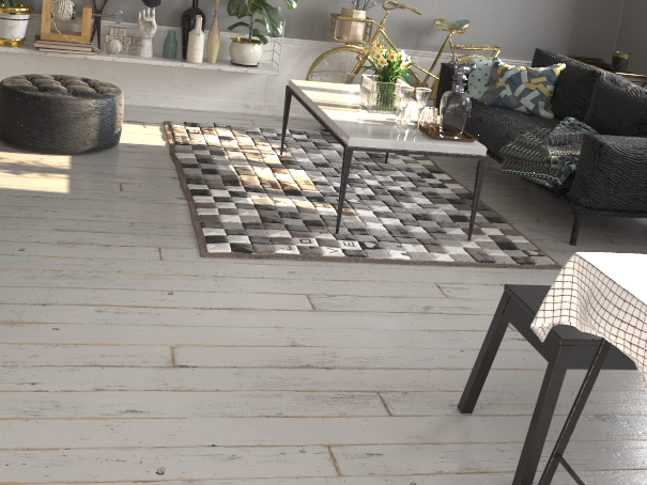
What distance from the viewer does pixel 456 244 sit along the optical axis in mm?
4709

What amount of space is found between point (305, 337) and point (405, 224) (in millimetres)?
1533

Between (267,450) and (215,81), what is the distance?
455 cm

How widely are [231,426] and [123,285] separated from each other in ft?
3.54

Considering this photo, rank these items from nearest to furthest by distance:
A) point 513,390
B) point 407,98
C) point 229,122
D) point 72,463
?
point 72,463, point 513,390, point 407,98, point 229,122

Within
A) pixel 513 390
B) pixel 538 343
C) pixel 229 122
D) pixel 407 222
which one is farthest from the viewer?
pixel 229 122

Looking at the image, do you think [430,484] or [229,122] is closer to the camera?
[430,484]

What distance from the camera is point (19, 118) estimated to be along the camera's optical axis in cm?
526

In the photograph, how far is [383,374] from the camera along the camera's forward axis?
3.34 metres

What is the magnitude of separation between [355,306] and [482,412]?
853mm

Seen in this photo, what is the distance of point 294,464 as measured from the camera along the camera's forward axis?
2754mm

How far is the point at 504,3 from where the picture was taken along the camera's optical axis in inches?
285

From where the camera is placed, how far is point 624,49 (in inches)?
294

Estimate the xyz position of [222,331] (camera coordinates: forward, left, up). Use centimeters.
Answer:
(349, 37, -32)

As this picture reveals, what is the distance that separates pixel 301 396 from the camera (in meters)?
3.12

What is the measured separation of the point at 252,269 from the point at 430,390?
3.68 ft

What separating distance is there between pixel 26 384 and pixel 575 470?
1684mm

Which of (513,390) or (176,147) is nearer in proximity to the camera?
(513,390)

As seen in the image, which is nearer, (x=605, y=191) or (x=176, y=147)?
(x=605, y=191)

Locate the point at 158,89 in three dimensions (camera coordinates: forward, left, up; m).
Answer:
(6.86, 1.21, 1.12)

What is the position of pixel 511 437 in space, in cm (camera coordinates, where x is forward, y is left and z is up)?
(306, -59, -61)

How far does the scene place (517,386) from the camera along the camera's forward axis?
3.39 meters

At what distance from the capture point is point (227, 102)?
22.9 feet
